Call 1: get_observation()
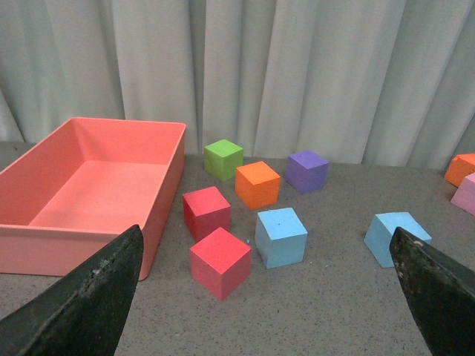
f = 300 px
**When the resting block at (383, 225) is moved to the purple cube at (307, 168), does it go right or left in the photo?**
left

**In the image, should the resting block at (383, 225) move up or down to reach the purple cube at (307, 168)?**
up

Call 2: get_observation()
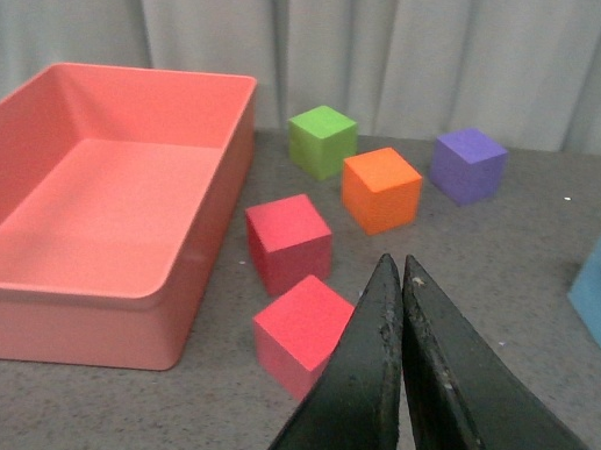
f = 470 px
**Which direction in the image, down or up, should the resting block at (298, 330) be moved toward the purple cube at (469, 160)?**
up

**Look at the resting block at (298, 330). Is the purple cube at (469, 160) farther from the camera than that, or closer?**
farther

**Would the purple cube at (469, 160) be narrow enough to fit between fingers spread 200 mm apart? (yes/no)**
yes

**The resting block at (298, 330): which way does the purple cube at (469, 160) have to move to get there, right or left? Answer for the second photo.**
left

